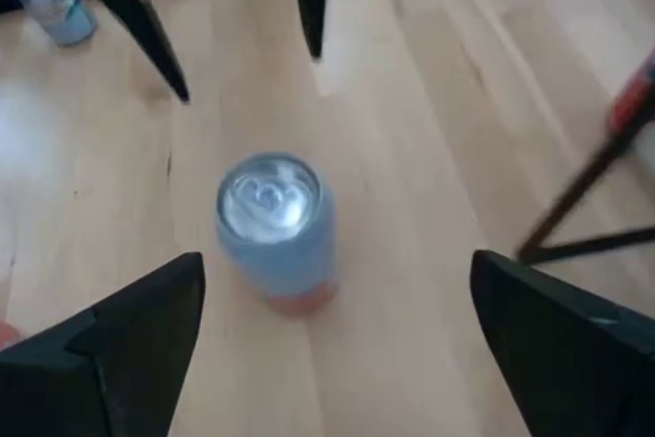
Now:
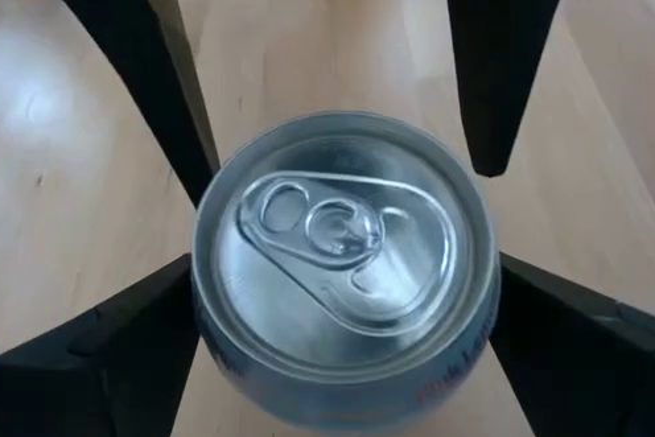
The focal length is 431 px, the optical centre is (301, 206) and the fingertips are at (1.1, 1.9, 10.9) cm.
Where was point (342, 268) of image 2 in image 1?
[271, 210]
